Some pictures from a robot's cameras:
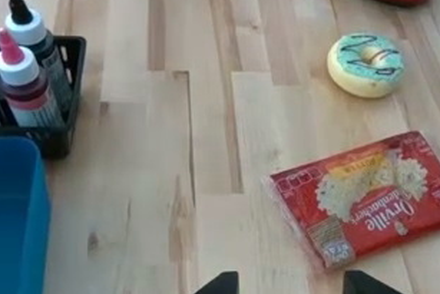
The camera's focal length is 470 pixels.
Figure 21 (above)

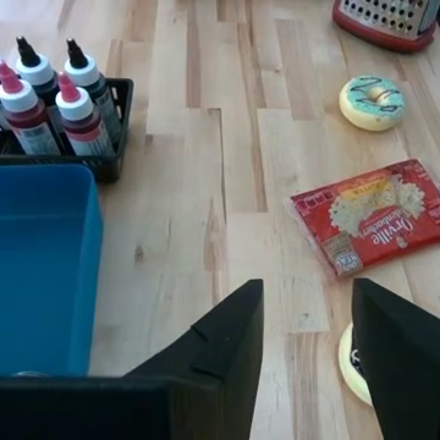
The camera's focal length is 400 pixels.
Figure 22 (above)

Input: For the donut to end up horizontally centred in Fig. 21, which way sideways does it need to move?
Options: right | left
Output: left
